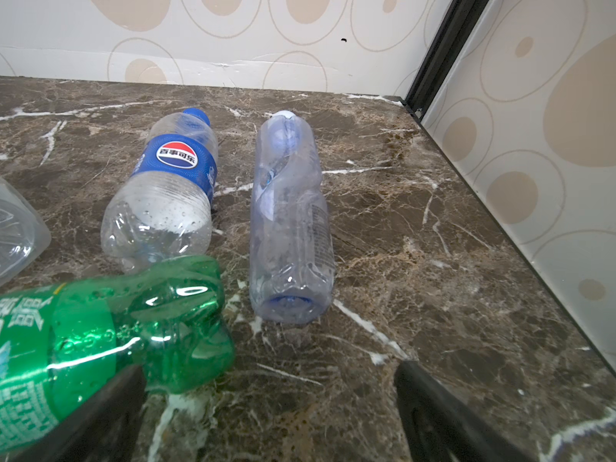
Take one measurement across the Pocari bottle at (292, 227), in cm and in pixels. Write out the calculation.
Physical size ≈ 16.0 cm
Edges: (292, 112), (292, 322)
Size in the image = 322 - 112 = 210 px
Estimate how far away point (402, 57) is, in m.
0.39
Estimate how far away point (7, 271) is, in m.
0.15
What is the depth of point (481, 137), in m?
0.34
